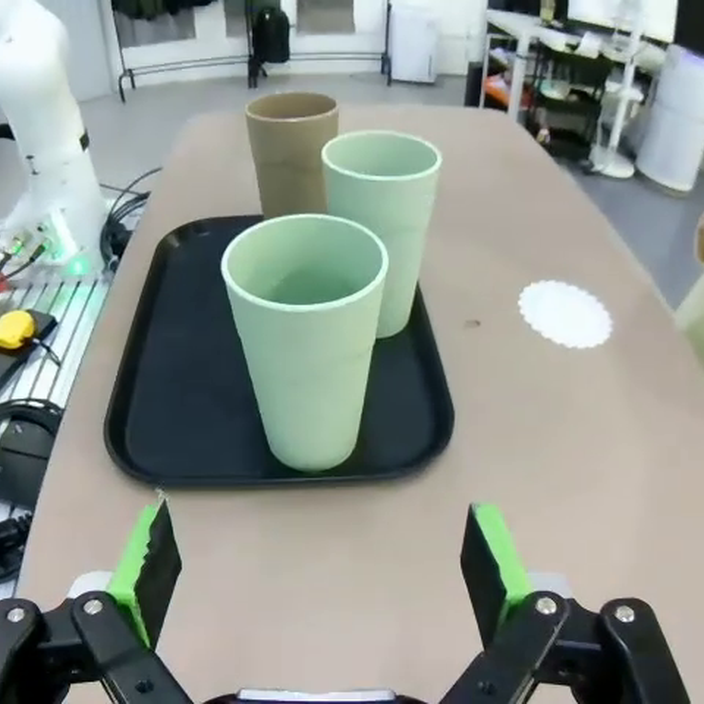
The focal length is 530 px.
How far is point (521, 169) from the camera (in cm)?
69.2
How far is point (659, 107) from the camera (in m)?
2.193
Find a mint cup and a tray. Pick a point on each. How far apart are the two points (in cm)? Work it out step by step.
Mint cup: at (302, 275), depth: about 32.2 cm
Tray: at (182, 426), depth: about 39.6 cm
Gap across the image: about 13.7 cm
Depth gap = 39.6 - 32.2 = 7.4 cm
Total distance = sqrt(gap across the image^2 + depth gap^2) = sqrt(13.7^2 + 7.4^2) = 15.6 cm
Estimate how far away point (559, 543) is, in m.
0.321
